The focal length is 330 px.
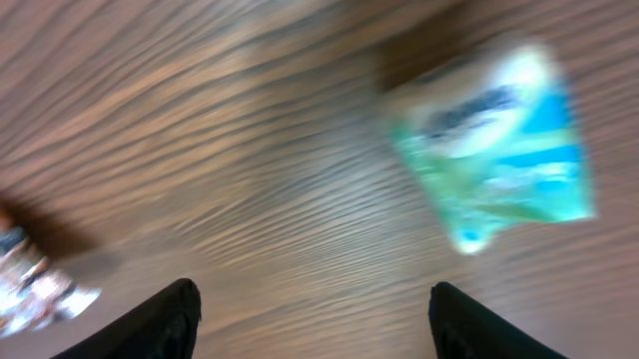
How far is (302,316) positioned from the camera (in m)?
0.226

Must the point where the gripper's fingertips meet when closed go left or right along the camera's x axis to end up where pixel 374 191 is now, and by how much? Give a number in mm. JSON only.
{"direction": "right", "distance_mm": 29}

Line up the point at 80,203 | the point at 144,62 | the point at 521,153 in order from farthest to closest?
the point at 80,203, the point at 144,62, the point at 521,153

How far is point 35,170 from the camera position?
6.71 inches

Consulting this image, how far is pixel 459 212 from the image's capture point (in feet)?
0.415

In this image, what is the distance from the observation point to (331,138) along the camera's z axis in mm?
143

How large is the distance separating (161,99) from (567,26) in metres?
0.158

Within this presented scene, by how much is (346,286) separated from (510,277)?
0.094 metres

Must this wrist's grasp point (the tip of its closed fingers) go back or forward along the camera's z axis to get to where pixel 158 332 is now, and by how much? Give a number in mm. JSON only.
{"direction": "back", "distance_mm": 23}

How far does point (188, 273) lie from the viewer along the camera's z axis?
21.0 cm

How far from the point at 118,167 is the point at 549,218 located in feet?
0.640

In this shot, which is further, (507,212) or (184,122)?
(184,122)

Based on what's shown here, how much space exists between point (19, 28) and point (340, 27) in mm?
127

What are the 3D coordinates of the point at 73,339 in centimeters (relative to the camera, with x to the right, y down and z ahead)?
(-21.3, 14.2, 28.1)

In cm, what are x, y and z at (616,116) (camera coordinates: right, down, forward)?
(11.8, -2.4, 12.6)

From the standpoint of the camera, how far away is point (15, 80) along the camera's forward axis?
5.55 inches

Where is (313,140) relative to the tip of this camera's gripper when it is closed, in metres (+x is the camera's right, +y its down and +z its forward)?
(-0.001, -0.052, 0.050)

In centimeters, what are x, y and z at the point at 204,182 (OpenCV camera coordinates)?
(-5.7, 0.2, 16.5)

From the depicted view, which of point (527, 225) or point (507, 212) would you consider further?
point (527, 225)

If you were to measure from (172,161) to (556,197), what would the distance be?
16.4cm

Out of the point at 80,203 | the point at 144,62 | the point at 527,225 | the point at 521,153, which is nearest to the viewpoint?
the point at 521,153

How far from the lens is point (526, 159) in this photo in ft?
0.351

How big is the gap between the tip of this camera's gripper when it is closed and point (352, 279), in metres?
0.109

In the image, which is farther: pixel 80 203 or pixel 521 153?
pixel 80 203

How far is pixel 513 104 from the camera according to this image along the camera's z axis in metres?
0.099

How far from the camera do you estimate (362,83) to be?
128 millimetres

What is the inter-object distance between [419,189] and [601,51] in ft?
0.273
